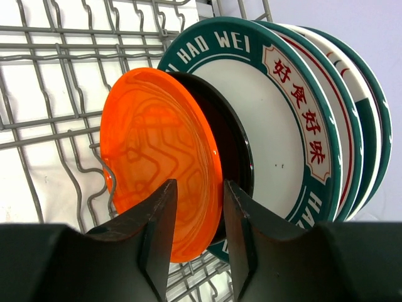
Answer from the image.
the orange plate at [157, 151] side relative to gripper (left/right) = Left.
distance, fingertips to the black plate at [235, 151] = 3.5 cm.
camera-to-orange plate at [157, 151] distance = 20.4 cm.
